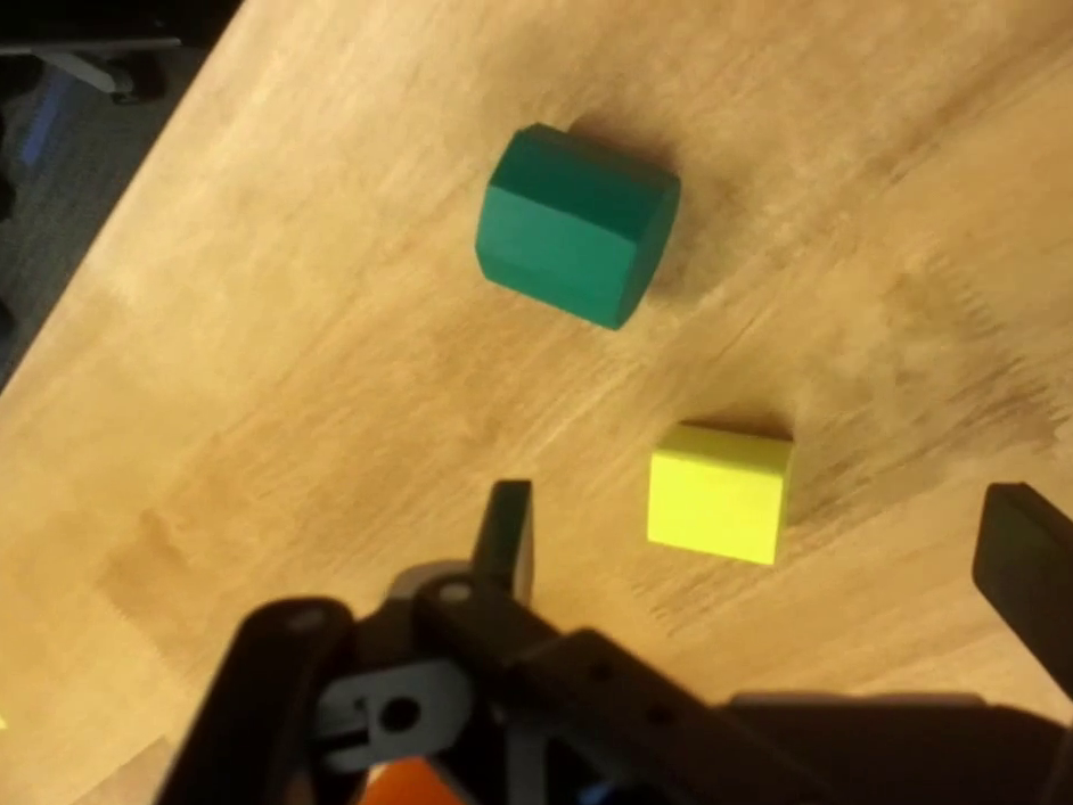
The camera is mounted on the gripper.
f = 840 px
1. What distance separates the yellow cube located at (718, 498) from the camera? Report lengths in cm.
21.3 centimetres
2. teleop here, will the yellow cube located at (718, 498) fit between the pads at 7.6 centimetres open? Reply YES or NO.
YES
